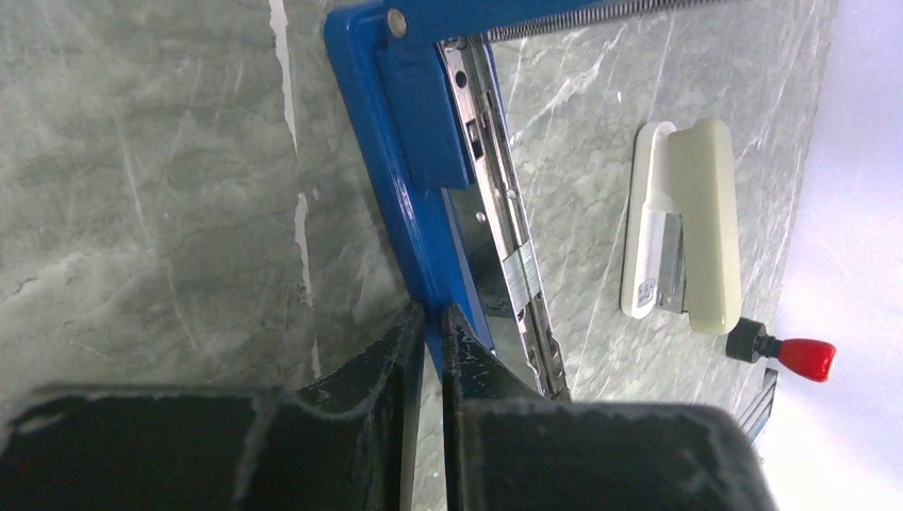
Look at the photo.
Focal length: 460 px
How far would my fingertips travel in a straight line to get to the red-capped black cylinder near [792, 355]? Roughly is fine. 0.40 m.
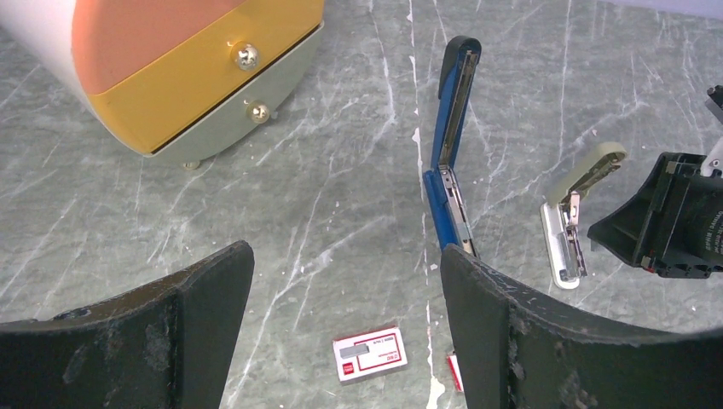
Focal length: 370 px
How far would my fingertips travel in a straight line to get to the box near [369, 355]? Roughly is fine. 0.25 m.
